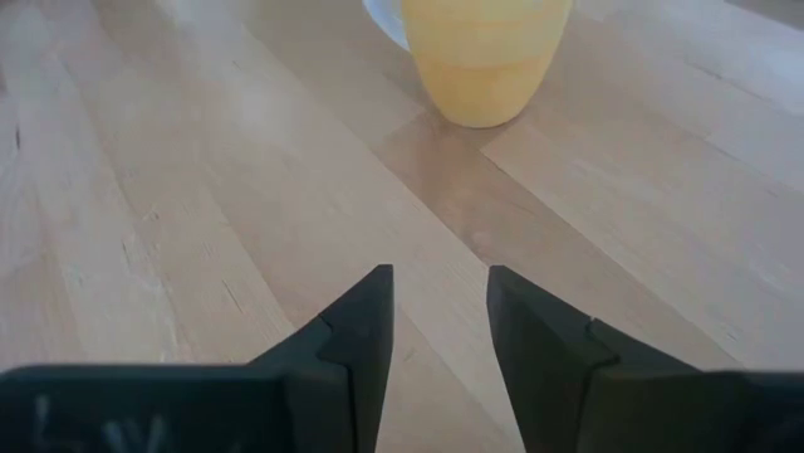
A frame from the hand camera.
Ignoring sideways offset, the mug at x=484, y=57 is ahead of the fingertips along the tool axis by 4.5 in.
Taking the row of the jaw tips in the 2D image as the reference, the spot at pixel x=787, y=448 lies below it.
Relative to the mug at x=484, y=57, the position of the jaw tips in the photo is lower.
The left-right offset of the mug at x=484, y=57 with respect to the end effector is 1.1 in right.
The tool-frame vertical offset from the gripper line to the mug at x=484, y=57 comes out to 2.5 in up.
